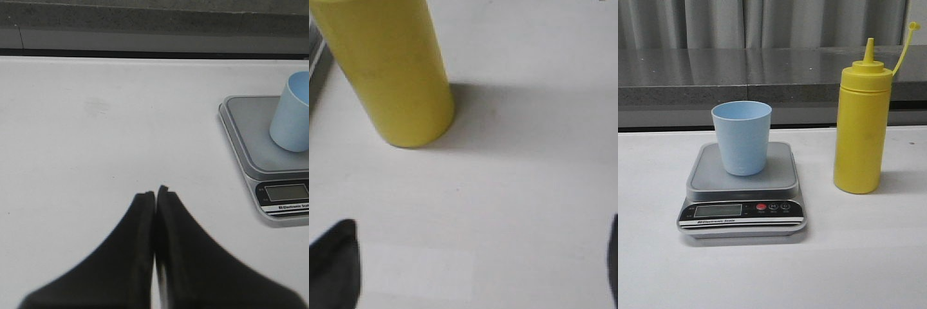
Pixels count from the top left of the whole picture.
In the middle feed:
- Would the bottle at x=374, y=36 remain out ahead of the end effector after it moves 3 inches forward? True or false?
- true
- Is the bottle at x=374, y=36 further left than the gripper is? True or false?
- true
